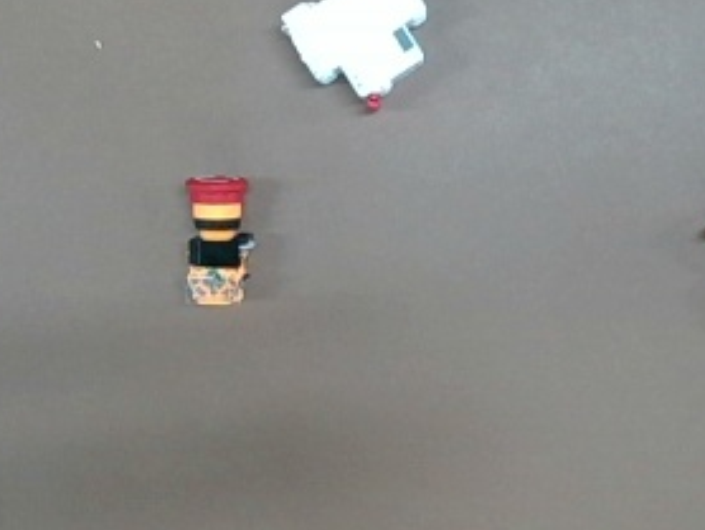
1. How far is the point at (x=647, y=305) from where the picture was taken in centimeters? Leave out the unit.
60.7
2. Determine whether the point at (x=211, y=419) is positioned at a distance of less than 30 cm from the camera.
no
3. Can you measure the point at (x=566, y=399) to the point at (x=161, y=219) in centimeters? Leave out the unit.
28.0
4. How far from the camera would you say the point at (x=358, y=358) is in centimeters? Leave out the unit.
62.4
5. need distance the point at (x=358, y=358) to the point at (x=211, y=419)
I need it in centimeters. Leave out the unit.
10.3
